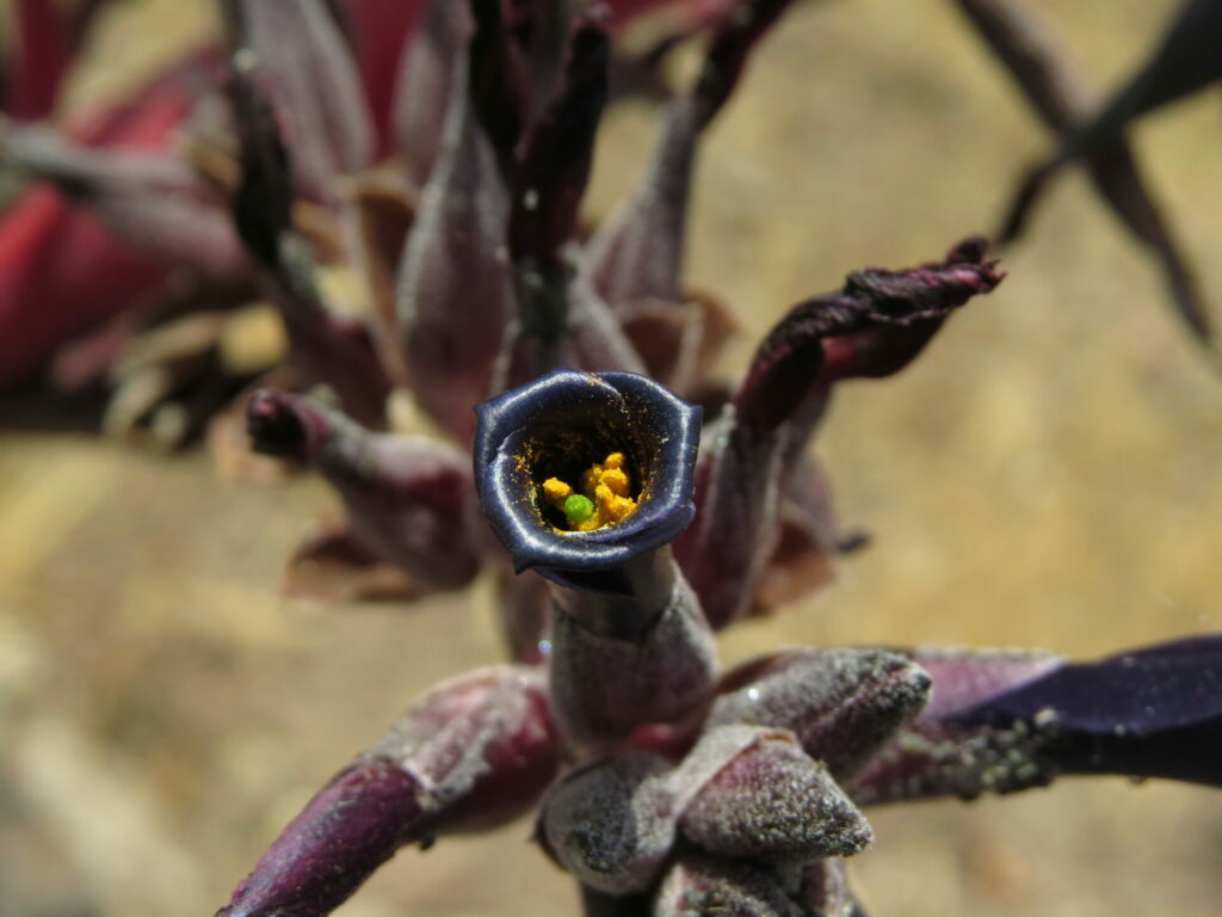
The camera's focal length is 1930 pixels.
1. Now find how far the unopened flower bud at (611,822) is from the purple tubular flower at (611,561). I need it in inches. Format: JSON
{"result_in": 0.8}
